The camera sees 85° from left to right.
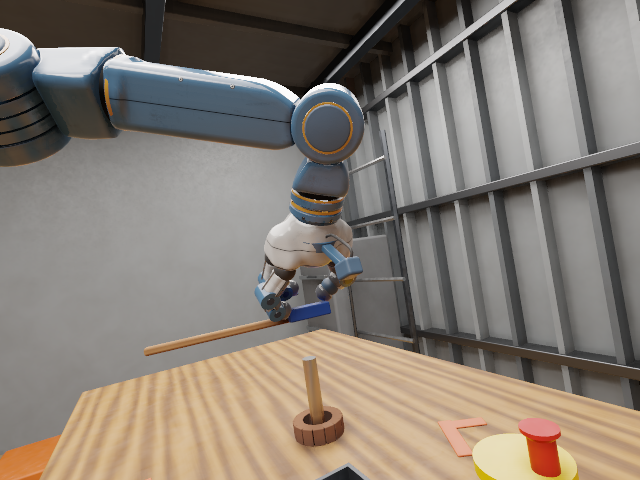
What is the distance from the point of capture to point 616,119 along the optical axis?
1.97 meters

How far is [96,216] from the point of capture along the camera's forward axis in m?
3.36

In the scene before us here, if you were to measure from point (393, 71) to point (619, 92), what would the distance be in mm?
1989

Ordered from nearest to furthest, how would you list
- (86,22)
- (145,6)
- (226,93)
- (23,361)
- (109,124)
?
(226,93), (109,124), (145,6), (86,22), (23,361)

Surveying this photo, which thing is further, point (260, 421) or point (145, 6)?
point (145, 6)

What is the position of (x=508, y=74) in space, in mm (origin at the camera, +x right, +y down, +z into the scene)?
(1329, -1166, 2481)

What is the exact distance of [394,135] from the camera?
343.5cm

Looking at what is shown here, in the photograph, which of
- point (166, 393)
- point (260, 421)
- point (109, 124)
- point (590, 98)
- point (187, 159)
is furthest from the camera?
point (187, 159)

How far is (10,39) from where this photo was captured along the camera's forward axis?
1.006ft

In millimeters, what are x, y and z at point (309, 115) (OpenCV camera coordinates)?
(-9, -112, 317)

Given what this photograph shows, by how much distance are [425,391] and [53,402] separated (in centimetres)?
352.1

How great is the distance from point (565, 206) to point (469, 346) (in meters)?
1.31

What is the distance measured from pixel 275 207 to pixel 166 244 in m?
1.28

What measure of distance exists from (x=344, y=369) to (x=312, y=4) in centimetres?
278.6

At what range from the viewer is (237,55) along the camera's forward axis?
3299mm

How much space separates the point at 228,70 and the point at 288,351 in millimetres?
3058

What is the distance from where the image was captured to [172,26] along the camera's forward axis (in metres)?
2.79

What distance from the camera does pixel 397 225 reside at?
292.1 centimetres

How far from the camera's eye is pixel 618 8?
191.1 centimetres

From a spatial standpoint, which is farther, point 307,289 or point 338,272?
point 307,289

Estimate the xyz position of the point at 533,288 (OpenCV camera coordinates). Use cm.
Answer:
(151.4, 34.4, 249.5)

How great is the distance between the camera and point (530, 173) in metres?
2.29

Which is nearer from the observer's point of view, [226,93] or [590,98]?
[226,93]
